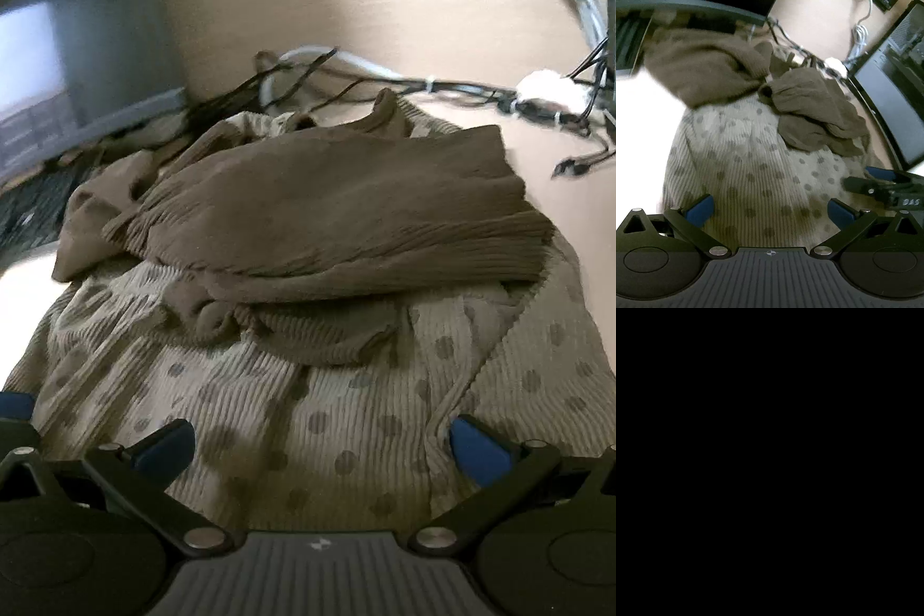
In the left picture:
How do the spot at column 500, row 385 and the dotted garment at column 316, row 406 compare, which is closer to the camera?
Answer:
The spot at column 500, row 385
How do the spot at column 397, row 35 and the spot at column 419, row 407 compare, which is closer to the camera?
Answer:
The spot at column 419, row 407
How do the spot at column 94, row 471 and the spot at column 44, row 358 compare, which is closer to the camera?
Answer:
The spot at column 94, row 471
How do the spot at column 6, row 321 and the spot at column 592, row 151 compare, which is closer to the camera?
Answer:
The spot at column 592, row 151
